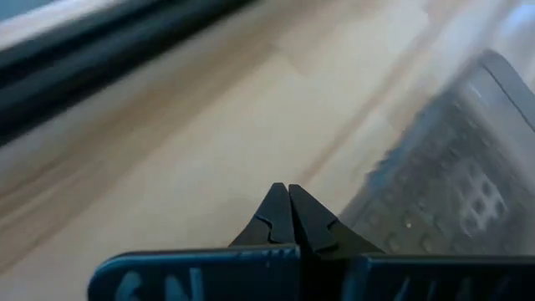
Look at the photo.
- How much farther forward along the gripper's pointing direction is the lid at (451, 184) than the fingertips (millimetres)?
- about 62 mm
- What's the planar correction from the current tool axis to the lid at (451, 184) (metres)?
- 0.109 m right, then 0.024 m down
